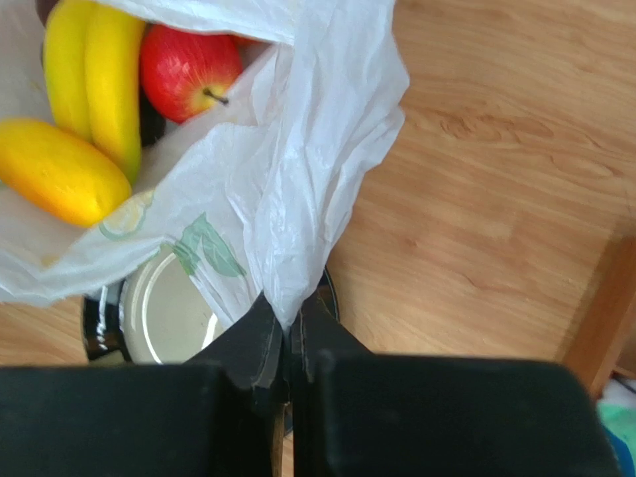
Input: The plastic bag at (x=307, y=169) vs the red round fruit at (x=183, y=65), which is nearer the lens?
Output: the plastic bag
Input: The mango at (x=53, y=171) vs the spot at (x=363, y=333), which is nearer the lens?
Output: the mango at (x=53, y=171)
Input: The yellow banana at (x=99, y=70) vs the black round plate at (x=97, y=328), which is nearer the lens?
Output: the yellow banana
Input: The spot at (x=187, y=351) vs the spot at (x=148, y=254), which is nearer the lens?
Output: the spot at (x=148, y=254)
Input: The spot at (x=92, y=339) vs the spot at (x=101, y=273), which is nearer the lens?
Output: the spot at (x=101, y=273)
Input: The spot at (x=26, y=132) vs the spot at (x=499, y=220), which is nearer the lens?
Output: the spot at (x=26, y=132)
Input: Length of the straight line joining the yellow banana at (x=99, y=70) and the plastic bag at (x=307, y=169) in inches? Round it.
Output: 9 inches
